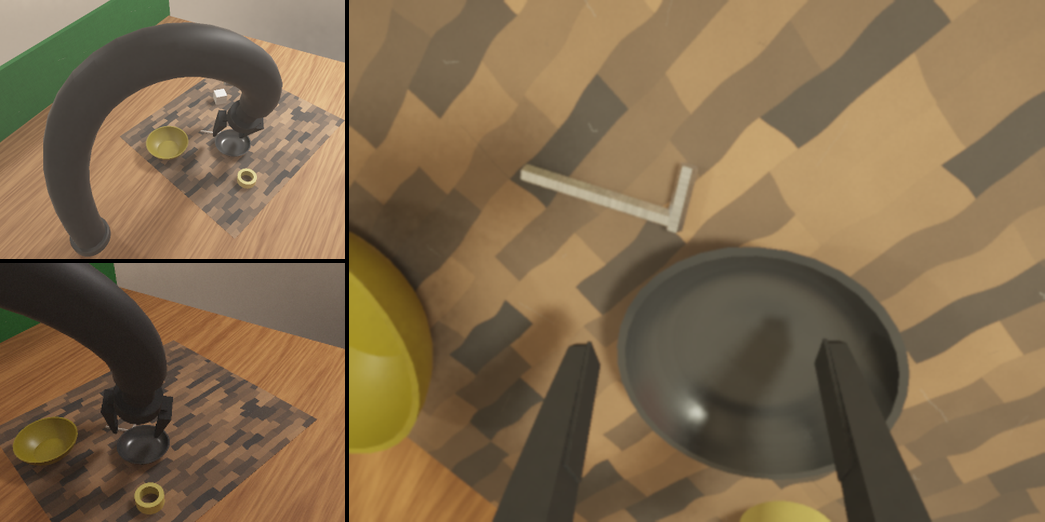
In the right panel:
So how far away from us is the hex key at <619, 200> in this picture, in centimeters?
14.5 cm
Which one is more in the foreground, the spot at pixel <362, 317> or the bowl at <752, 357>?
the bowl at <752, 357>
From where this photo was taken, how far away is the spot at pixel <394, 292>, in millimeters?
155 mm
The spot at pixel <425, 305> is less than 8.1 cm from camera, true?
no
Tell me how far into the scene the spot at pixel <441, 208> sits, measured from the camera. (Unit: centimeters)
16.8 cm
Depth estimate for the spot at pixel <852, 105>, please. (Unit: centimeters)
12.4 cm
